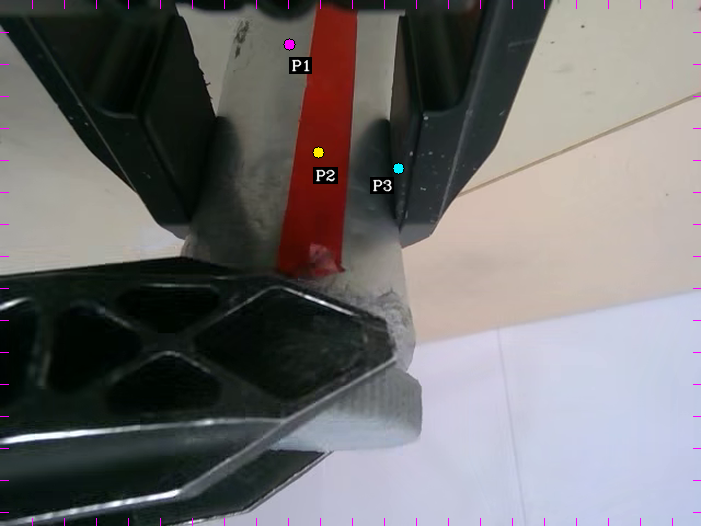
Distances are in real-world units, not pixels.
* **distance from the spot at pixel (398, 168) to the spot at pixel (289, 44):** 4 centimetres
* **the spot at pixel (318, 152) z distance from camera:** 7 centimetres
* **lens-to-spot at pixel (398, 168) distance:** 8 centimetres
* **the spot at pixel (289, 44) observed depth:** 9 centimetres
